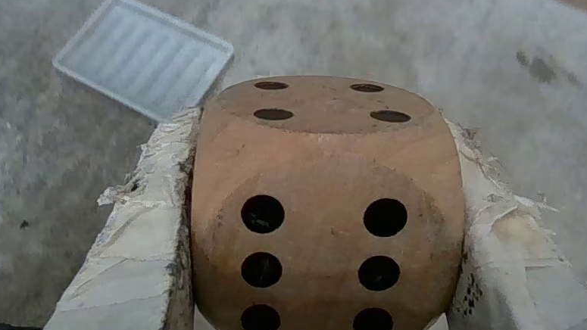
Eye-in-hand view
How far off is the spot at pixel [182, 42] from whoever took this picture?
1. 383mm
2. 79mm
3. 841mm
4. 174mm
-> 3. 841mm
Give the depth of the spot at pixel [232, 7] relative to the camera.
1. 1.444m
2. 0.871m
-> 2. 0.871m
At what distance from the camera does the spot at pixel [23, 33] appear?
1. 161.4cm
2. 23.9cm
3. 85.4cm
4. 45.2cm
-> 3. 85.4cm
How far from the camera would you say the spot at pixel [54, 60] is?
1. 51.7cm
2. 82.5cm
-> 2. 82.5cm
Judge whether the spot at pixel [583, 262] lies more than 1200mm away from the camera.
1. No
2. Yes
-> 1. No
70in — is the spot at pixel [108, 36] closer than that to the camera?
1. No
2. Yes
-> 2. Yes
